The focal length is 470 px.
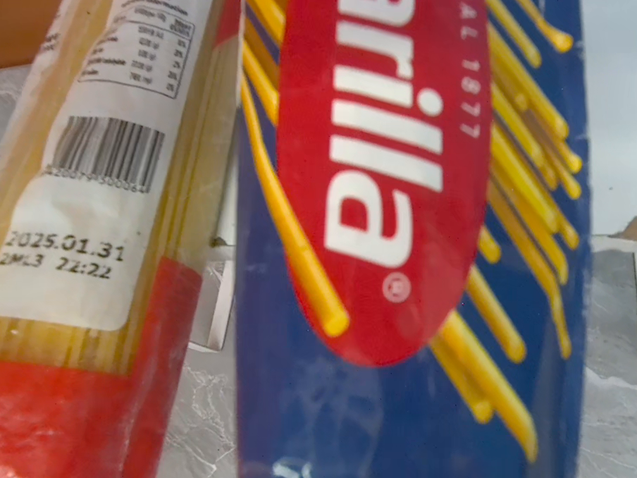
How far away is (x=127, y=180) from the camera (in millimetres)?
151

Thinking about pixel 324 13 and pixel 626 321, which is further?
pixel 626 321

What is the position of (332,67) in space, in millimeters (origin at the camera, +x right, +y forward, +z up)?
(3, 77, 25)

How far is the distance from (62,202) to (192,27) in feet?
0.23

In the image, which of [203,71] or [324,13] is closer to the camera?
[324,13]

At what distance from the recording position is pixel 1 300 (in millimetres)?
136

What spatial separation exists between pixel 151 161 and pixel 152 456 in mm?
79

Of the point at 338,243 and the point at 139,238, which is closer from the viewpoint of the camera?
the point at 338,243

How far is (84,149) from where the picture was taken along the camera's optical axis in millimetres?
153

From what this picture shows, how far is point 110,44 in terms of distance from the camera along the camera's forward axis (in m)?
0.17

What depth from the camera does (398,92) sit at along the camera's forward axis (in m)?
0.07

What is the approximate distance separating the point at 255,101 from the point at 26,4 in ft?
1.93

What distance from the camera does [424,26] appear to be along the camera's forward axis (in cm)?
7.8

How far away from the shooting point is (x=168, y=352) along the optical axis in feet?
0.48

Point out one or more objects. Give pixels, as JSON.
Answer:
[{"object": "blue Barilla pack", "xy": [394, 450]}]

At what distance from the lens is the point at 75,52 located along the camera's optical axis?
17.8 centimetres

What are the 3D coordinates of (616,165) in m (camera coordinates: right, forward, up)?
(0.084, 0.122, 0.020)

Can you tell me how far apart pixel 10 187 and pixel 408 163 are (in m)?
0.13
